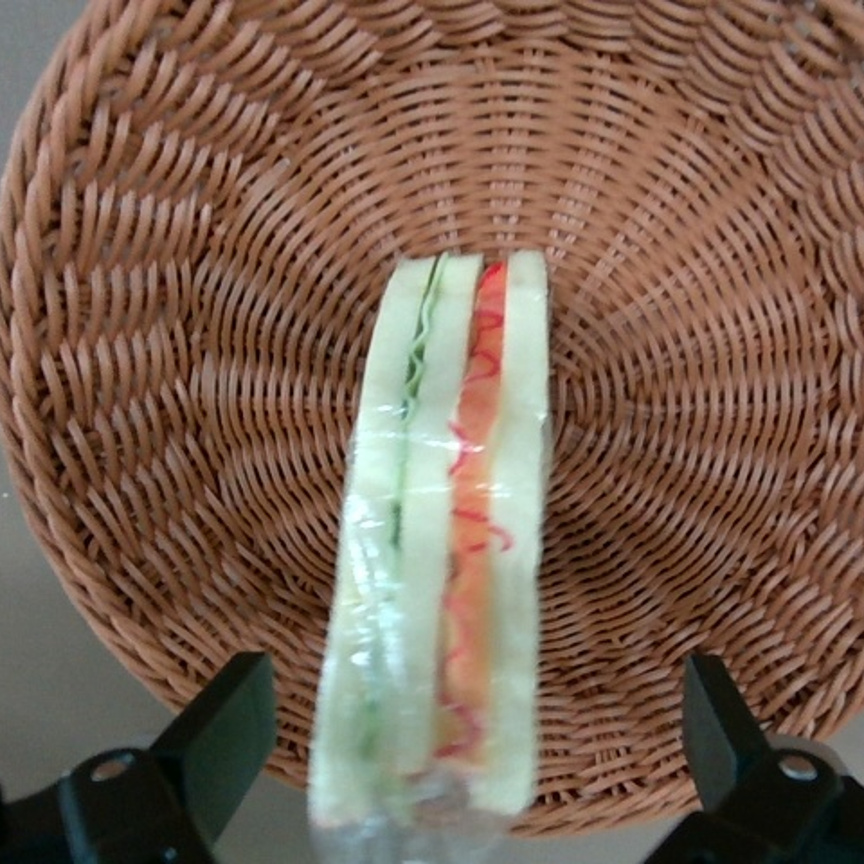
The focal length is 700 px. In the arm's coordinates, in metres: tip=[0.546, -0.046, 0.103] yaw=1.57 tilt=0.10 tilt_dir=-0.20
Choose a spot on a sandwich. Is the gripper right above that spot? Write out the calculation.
Sandwich: pixel (441, 557)
Spot straight below the gripper: (484, 664)
Error right in the image ≈ -0.010 m
Error up in the image ≈ 0.023 m
Image right, in the arm's axes = (cos(yaw), sin(yaw)) = (cos(1.57), sin(1.57)) = (0.001, 1.000)
Image up, in the arm's axes = (-sin(yaw), cos(yaw)) = (-1.000, 0.001)
Move = error right × image right + error up × image up = -0.010 × (0.001, 1.000) + 0.023 × (-1.000, 0.001) = (-0.023, -0.010) m
Goal = tip + move = (0.546, -0.046) + (-0.023, -0.010) = (0.523, -0.056) m
Distance to move = √((-0.023)² + (-0.010)²) = 0.025 m
Lined up (within 0.02 m)? 0.025 ≥ 0.02, so no
